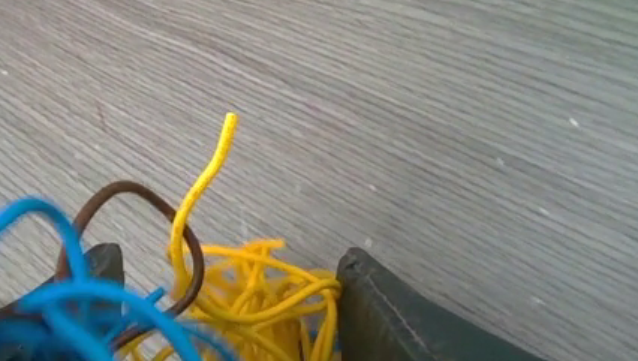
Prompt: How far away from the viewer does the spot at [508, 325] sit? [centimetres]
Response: Around 16.9 centimetres

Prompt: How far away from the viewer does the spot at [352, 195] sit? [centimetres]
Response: Around 19.5 centimetres

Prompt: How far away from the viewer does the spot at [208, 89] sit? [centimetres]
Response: Around 22.8 centimetres

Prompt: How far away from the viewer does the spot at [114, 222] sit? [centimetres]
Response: Around 22.2 centimetres

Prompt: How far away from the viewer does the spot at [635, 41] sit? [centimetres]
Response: Around 18.4 centimetres

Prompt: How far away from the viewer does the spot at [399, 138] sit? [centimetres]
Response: Around 19.7 centimetres

